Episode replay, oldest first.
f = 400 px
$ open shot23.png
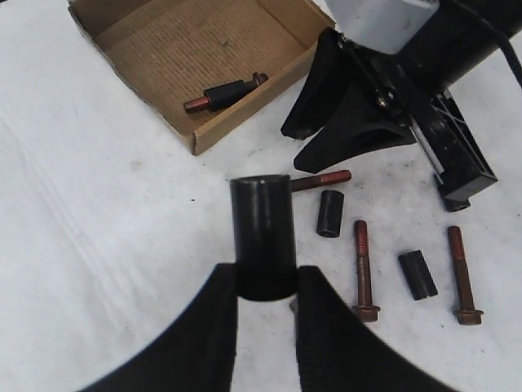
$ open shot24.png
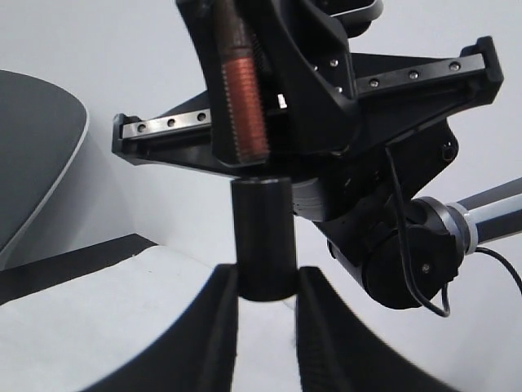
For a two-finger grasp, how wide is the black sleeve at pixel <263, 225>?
1.7 centimeters
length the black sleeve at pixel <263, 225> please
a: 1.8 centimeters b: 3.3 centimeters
b
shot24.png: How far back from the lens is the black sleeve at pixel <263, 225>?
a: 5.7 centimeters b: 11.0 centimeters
b
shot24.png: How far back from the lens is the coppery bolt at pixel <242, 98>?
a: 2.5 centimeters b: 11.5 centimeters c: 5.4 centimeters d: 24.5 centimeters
b
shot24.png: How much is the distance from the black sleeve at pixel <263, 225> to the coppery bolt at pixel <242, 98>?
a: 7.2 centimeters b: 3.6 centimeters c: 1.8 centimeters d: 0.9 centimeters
b
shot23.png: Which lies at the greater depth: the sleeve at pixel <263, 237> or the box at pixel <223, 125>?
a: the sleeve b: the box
b
